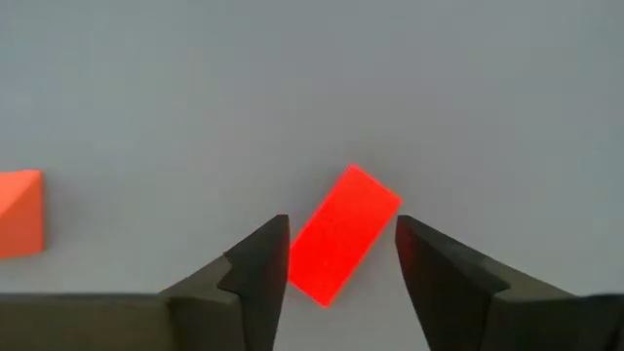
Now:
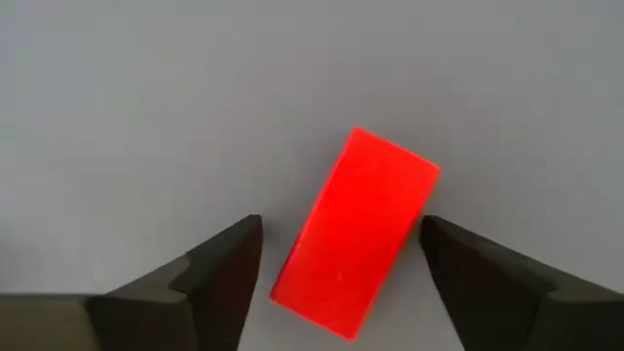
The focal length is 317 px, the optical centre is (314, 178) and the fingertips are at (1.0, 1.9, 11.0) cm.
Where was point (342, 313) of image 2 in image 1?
[323, 287]
